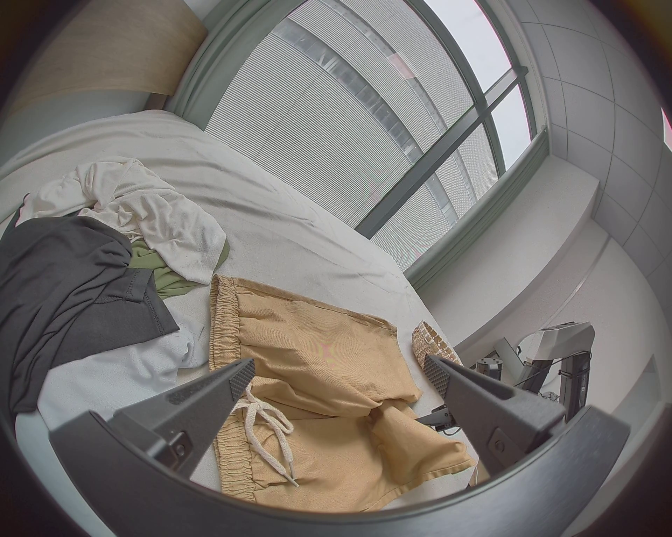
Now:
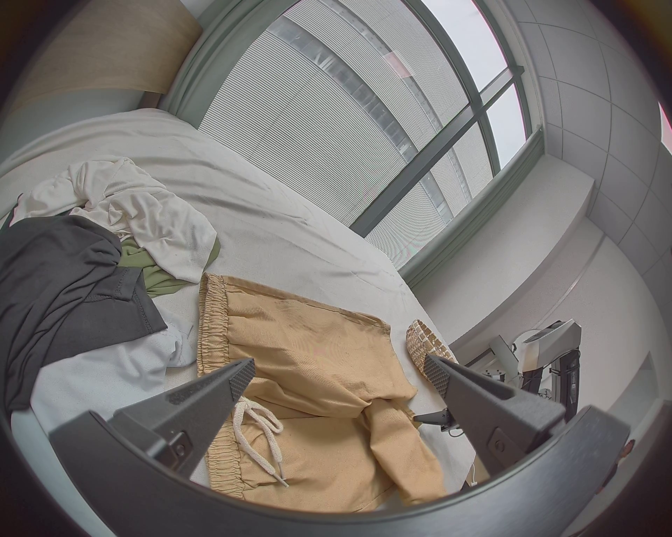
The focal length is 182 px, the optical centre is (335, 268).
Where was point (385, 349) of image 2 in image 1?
[392, 350]
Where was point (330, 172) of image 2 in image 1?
[335, 174]
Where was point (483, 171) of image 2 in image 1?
[488, 173]
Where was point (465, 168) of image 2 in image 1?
[470, 169]
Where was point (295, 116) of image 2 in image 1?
[301, 119]
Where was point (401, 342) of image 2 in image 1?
[407, 344]
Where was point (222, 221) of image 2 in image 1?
[231, 223]
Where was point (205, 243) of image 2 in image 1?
[215, 245]
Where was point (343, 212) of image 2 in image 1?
[348, 214]
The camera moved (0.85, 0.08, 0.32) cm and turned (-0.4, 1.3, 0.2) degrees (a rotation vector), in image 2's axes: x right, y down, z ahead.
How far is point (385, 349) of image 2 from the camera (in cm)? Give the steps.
In image 1: (392, 350)
Lens distortion: too large to triangulate
Depth by eye ≈ 43.4 cm
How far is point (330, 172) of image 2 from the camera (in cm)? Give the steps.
In image 1: (335, 174)
Lens distortion: too large to triangulate
Depth by eye ≈ 115.1 cm
